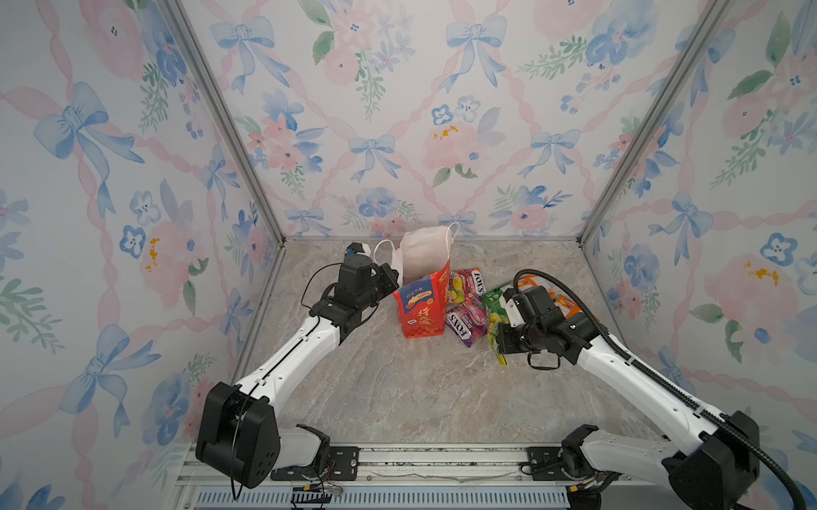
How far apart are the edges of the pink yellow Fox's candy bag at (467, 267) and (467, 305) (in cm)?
13.6
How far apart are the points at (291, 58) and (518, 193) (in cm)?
79.5
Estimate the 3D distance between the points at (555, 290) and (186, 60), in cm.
122.0
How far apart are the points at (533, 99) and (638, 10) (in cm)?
26.8
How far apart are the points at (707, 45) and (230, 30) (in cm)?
112.0
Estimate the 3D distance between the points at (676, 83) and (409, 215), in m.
0.832
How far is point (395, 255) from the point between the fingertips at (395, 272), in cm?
4.7
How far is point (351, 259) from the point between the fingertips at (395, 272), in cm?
20.7
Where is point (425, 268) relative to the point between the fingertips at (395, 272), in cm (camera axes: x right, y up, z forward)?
8.5, 1.2, 19.1
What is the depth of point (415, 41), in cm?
78.3
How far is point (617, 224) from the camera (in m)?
1.080
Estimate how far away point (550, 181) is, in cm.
107.9
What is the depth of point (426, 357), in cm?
93.1
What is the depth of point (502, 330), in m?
0.708
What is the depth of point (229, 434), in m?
0.439
